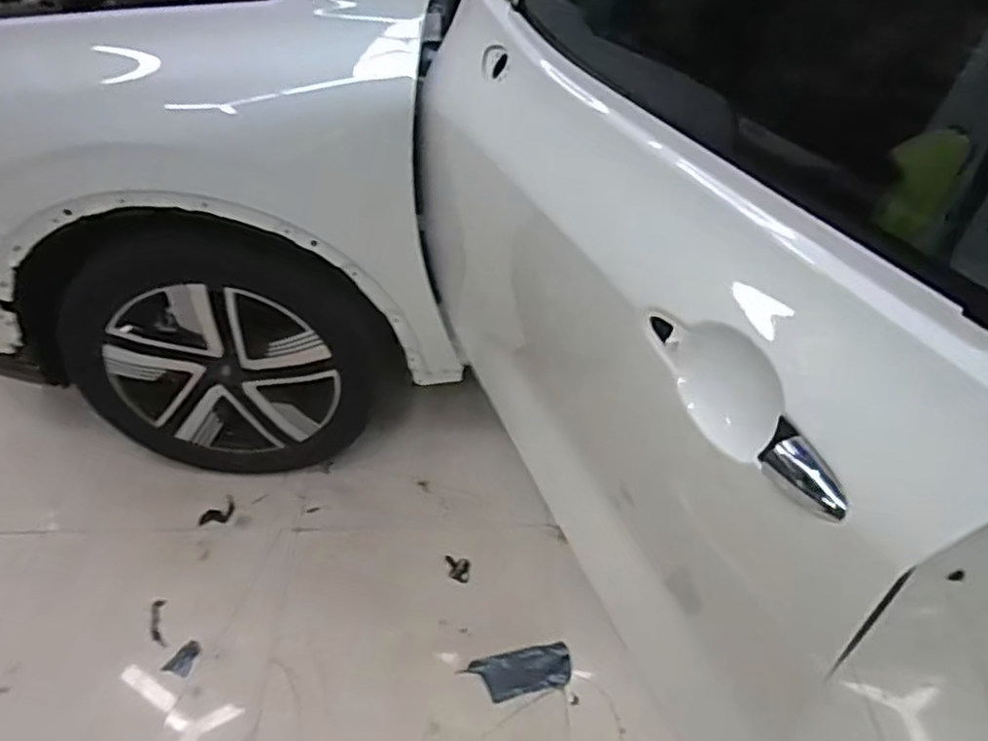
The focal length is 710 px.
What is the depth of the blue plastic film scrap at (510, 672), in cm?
146.4
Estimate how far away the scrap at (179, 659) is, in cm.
149.3
